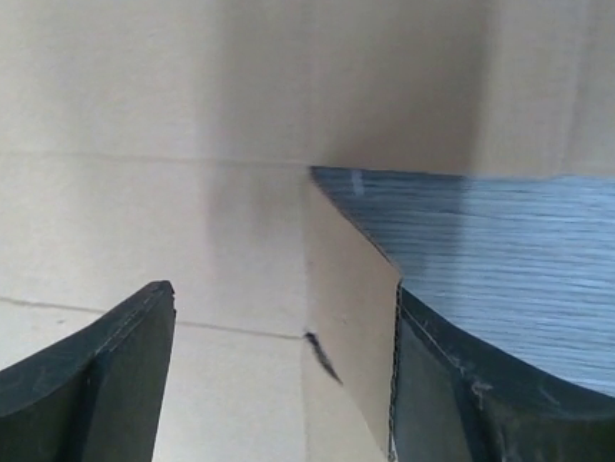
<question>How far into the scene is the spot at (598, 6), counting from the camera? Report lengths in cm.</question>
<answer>I'd estimate 12.8 cm.</answer>
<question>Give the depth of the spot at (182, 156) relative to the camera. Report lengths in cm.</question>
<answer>Depth: 16.8 cm.</answer>
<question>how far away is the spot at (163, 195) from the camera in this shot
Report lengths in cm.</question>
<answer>Roughly 17.6 cm.</answer>
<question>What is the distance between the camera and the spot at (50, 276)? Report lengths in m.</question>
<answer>Its depth is about 0.203 m.</answer>
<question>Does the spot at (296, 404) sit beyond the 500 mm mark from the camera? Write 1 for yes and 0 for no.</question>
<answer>0</answer>
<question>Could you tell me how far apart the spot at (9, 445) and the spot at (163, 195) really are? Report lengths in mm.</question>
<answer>Close to 122 mm.</answer>
